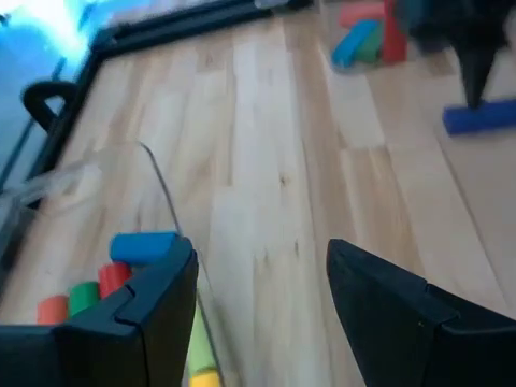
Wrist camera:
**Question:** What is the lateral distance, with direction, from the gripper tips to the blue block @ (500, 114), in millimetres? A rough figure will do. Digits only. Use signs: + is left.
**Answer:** -228

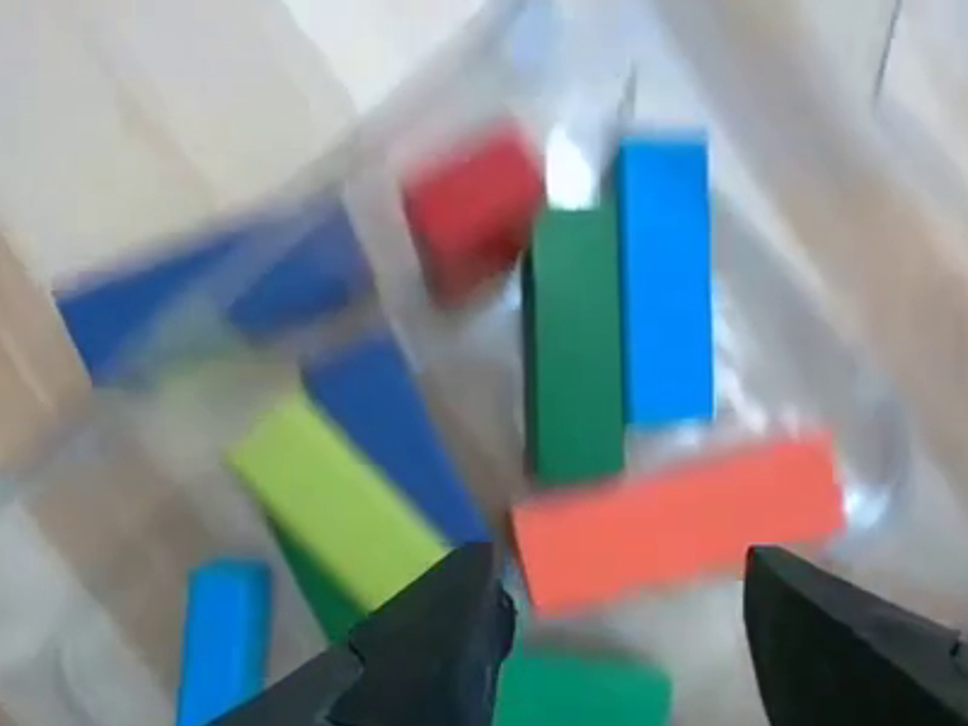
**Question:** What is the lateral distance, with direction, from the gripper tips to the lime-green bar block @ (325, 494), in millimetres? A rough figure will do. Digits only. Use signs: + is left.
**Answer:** 67

